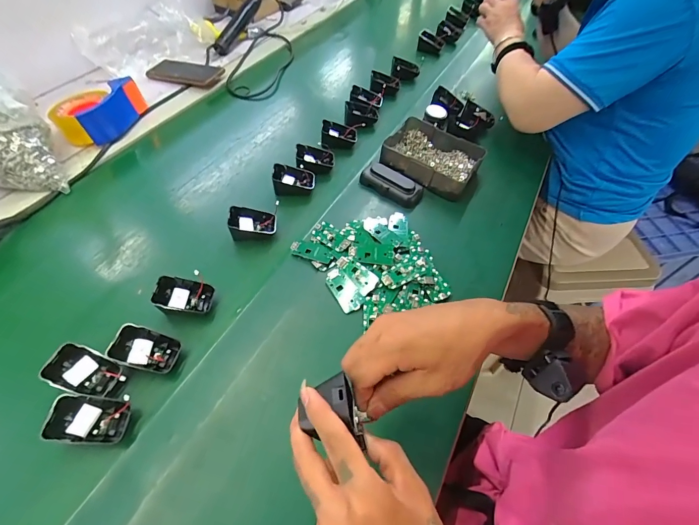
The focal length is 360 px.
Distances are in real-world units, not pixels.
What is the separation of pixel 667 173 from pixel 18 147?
1.116 meters

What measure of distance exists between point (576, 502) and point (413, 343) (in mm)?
186

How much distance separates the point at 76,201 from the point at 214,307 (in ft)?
1.224

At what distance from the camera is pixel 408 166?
24.50 inches

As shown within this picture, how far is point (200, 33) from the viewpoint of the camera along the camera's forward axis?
85.6 centimetres

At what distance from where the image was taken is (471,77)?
90.7 centimetres

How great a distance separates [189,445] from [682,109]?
888 millimetres

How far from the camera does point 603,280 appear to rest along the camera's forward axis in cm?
86.3

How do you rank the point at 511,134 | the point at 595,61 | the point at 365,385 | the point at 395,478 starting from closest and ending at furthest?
the point at 395,478, the point at 365,385, the point at 595,61, the point at 511,134

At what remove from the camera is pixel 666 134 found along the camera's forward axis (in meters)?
0.635

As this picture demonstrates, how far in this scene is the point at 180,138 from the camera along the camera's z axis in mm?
747

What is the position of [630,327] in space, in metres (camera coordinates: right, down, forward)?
(0.267, 0.062, 0.339)

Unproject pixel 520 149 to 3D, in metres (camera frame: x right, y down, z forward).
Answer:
(0.356, -0.236, 0.742)

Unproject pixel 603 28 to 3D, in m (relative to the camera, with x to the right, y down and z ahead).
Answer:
(0.410, -0.376, 0.574)

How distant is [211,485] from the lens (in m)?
0.360

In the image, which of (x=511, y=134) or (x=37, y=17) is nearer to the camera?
(x=511, y=134)

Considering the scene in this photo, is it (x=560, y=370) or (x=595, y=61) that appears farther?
(x=595, y=61)

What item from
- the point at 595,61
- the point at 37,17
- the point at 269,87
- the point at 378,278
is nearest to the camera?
the point at 378,278

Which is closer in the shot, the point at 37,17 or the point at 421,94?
the point at 421,94

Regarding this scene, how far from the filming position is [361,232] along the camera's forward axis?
537 mm

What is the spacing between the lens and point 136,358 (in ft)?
1.325

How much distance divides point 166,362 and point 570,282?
34.07 inches

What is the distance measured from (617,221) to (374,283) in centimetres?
59.4
